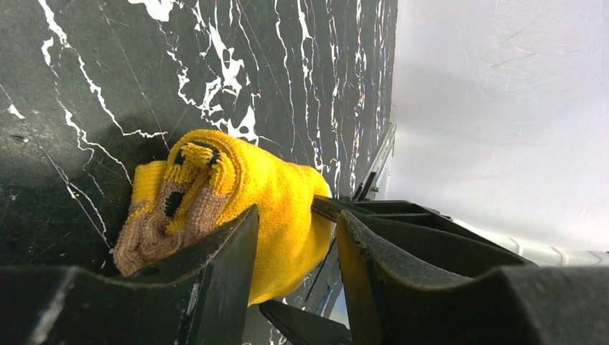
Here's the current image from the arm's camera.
The camera sees pixel x=293, y=65 at a depth of 23.1 centimetres.
The camera sees pixel x=54, y=50 at a depth of 9.2 centimetres.
The camera sees pixel x=345, y=240 at a depth of 12.6 centimetres.
